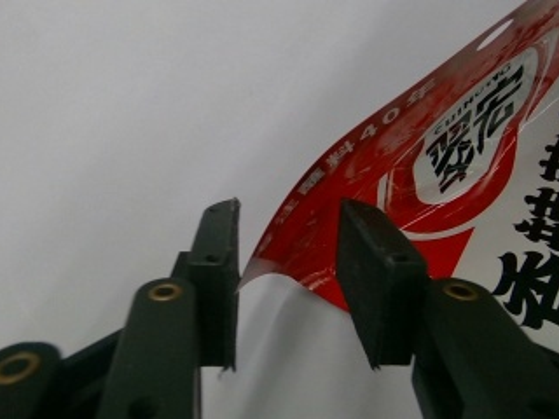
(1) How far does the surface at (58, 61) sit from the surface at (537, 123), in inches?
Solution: 10 in
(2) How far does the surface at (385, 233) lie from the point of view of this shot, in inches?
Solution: 3 in
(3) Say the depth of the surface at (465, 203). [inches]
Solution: 6 in
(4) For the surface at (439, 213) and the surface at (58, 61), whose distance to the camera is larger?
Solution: the surface at (58, 61)
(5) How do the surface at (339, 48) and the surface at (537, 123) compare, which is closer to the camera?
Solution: the surface at (537, 123)
